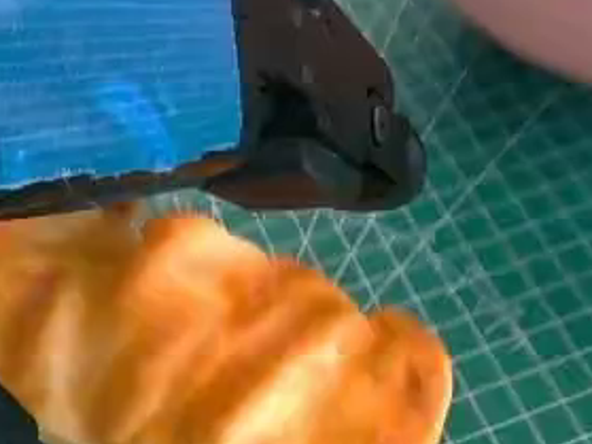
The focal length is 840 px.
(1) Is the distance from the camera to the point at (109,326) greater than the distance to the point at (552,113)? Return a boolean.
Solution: False
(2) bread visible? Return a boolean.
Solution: True
